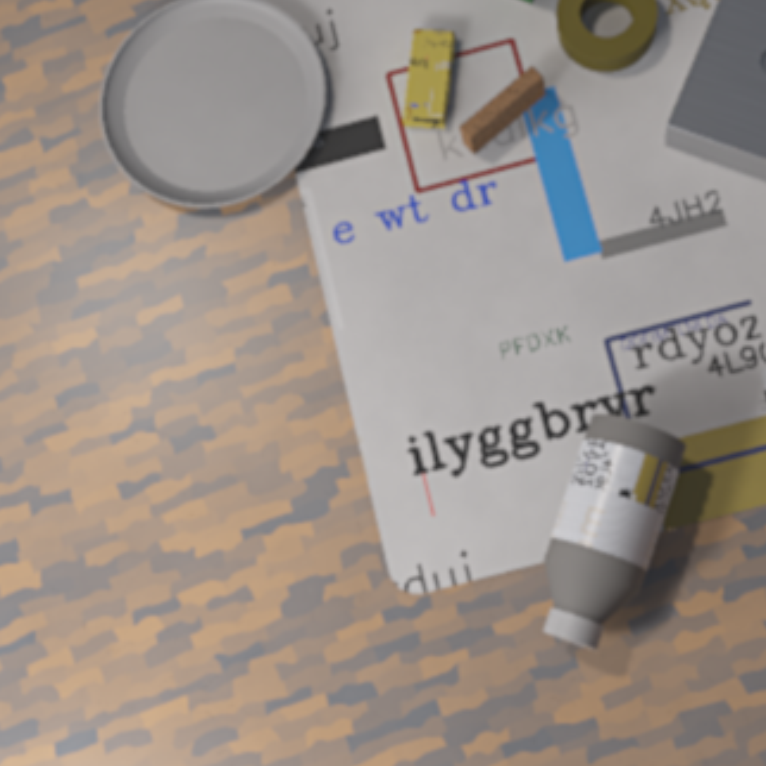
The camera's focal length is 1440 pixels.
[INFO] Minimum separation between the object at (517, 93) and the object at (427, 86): 0.6 inches
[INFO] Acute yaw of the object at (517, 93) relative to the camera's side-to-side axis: 40 degrees
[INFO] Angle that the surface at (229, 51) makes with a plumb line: 90 degrees
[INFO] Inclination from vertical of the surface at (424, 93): 90 degrees
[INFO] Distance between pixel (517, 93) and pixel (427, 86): 2.3 inches
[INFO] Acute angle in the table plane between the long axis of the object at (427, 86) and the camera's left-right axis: 83 degrees
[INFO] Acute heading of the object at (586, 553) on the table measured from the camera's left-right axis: 70 degrees
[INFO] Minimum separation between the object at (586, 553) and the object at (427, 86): 7.9 inches
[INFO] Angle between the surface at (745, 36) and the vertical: 90 degrees
